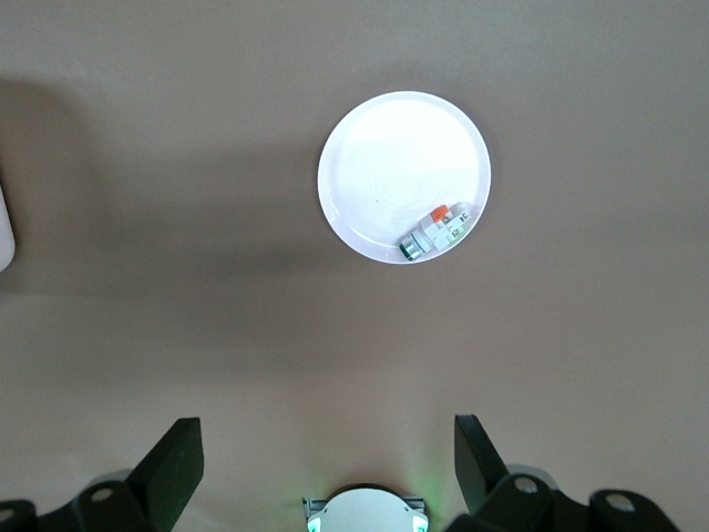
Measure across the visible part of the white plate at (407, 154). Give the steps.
Real size ≈ 18.5 cm
Opposite edges: (326, 218), (478, 131)
Apparent size = √((478 − 326)² + (218 − 131)²) = 175 px
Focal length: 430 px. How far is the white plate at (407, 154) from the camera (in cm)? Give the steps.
Distance = focal length × real size / apparent size = 430 × 18.5 / 175 = 45.5 cm
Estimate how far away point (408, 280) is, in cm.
52.3
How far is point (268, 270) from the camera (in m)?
0.52
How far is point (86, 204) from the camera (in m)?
0.50
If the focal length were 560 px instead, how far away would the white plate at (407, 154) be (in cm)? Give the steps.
Distance = focal length × real size / apparent size = 560 × 18.5 / 175 = 59.2 cm
